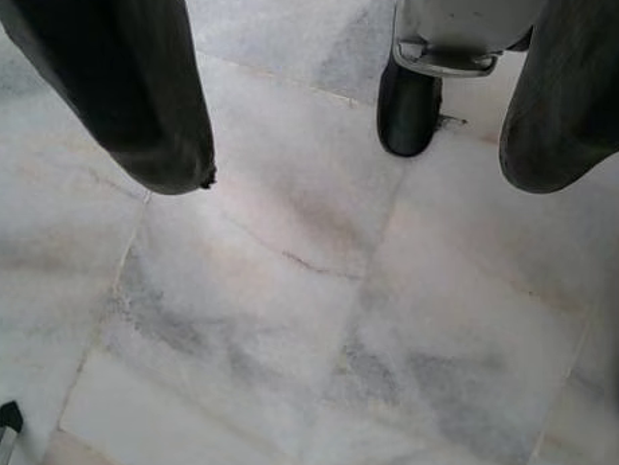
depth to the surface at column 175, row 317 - 65.3cm
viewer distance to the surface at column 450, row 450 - 62.5cm
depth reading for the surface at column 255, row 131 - 62.9cm
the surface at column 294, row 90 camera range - 62.4cm
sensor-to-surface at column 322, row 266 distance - 63.0cm
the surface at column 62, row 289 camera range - 66.7cm
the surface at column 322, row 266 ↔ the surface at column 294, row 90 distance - 20.6cm
